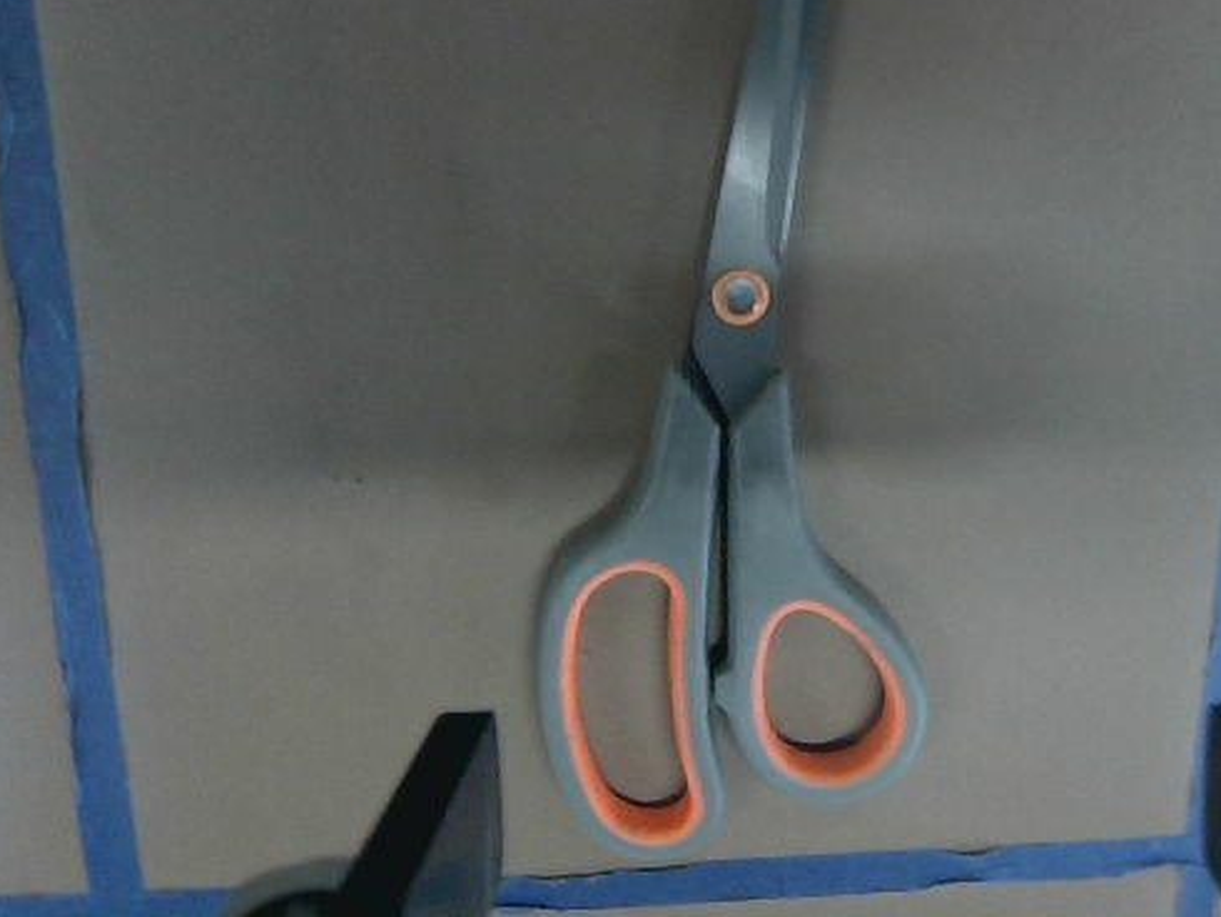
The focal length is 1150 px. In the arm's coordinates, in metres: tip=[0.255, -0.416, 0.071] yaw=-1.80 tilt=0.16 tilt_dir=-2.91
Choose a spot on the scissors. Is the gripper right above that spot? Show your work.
Scissors: at (716, 479)
Spot straight below the gripper: (792, 535)
Gap right in the image ≈ -0.015 m
Gap up in the image ≈ 0.012 m
Image right, in the arm's axes = (cos(yaw), sin(yaw)) = (cos(-1.80), sin(-1.80)) = (-0.227, -0.974)
Image up, in the arm's axes = (-sin(yaw), cos(yaw)) = (0.974, -0.227)
Move = gap right × image right + gap up × image up = -0.015 × (-0.227, -0.974) + 0.012 × (0.974, -0.227) = (0.015, 0.012) m
Target = tip + move = (0.255, -0.416) + (0.015, 0.012) = (0.270, -0.404) m
Length of the move = √(0.015² + 0.012²) = 0.019 m
Lined up (within 0.02 m)? 0.019 < 0.02, so yes
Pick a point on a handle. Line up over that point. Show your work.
Handle: at (656, 536)
Spot straight below the gripper: (792, 535)
Gap right in the image ≈ -0.027 m
Gap up in the image ≈ 0.001 m
Image right, in the arm's axes = (cos(yaw), sin(yaw)) = (cos(-1.80), sin(-1.80)) = (-0.227, -0.974)
Image up, in the arm's axes = (-sin(yaw), cos(yaw)) = (0.974, -0.227)
Move = gap right × image right + gap up × image up = -0.027 × (-0.227, -0.974) + 0.001 × (0.974, -0.227) = (0.007, 0.026) m
Target = tip + move = (0.255, -0.416) + (0.007, 0.026) = (0.262, -0.390) m
Length of the move = √(0.007² + 0.026²) = 0.027 m
Lined up before moving (within 0.02 m)? 0.027 ≥ 0.02, so no
